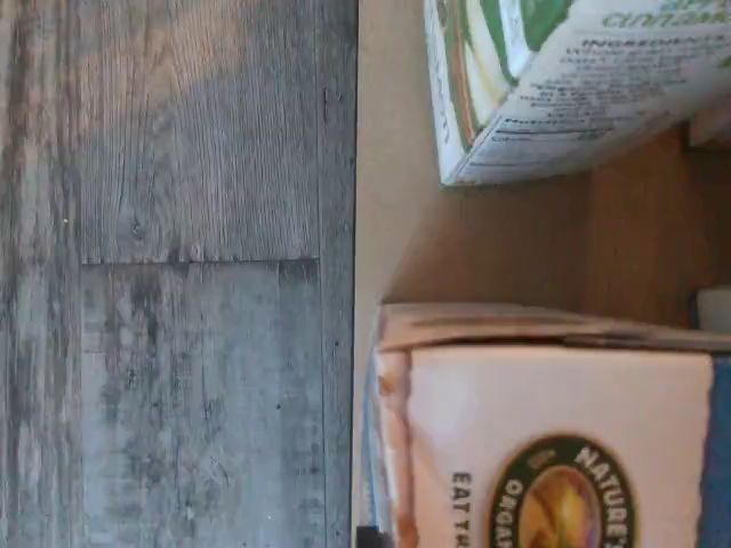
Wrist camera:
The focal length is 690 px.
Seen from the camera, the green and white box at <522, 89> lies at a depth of 14.9 cm.
